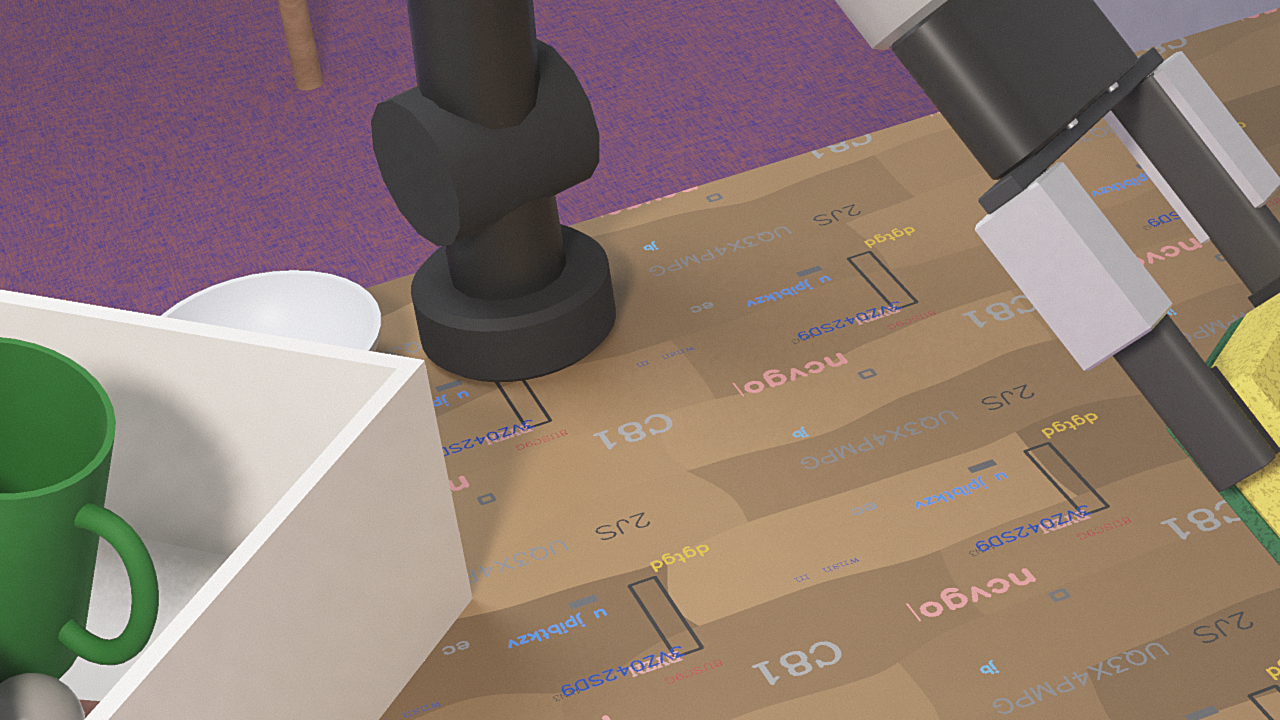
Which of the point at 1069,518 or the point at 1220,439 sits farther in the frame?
the point at 1069,518

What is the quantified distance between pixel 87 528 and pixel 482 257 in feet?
1.035

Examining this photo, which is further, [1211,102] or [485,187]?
[485,187]

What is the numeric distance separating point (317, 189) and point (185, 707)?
5.784 feet

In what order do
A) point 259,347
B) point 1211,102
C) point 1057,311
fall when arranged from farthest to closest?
point 259,347
point 1211,102
point 1057,311

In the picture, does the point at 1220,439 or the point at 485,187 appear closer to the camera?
the point at 1220,439

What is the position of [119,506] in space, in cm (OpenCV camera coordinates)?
(-22.7, 6.4, 125.4)

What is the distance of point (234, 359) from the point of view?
1168mm

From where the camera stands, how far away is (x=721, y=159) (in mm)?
2697

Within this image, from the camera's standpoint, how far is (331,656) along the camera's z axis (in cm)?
110.1

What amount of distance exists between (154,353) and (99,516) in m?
0.158

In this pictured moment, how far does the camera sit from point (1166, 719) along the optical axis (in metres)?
1.083

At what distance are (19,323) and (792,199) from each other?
0.408 metres

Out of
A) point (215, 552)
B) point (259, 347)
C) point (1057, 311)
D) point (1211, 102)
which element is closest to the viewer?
point (1057, 311)

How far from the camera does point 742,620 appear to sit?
116.4cm

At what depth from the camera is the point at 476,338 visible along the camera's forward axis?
131.5 centimetres

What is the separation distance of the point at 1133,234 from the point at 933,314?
11.2 cm

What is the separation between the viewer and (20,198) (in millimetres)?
2808

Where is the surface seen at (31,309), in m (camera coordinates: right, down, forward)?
(-0.255, -0.021, 1.206)

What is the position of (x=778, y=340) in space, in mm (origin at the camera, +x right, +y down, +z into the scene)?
(64, -9, 1330)

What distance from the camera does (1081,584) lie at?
3.792ft

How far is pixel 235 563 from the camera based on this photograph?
1037 mm

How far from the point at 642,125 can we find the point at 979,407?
5.027ft
